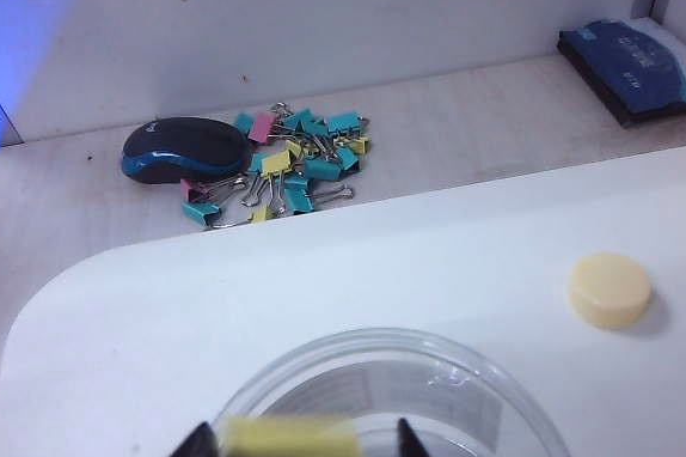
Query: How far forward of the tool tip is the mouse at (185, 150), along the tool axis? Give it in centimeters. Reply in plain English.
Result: The forward offset of the mouse at (185, 150) from the gripper's fingertips along the gripper's axis is 31.1 centimeters.
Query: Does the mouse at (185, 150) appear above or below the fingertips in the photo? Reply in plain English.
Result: In the photo, the mouse at (185, 150) is above the fingertips.
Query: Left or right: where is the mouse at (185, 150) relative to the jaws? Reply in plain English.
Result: Relative to the gripper, the mouse at (185, 150) is on the left.
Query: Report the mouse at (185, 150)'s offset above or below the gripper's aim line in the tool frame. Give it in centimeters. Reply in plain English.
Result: The up/down move of the end effector in its own frame that lines it up with the mouse at (185, 150) is 9.1 centimeters down.
